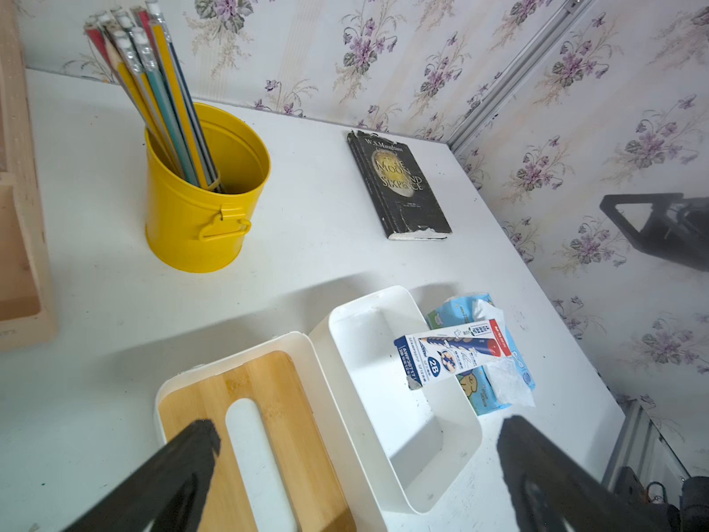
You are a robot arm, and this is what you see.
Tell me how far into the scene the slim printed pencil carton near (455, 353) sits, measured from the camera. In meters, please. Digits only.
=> 0.326
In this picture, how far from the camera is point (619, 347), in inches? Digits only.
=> 26.5
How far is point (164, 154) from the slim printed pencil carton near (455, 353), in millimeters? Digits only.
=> 322
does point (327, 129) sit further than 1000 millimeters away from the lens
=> no
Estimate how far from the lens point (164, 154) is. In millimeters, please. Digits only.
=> 231
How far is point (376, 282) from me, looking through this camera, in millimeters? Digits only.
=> 426
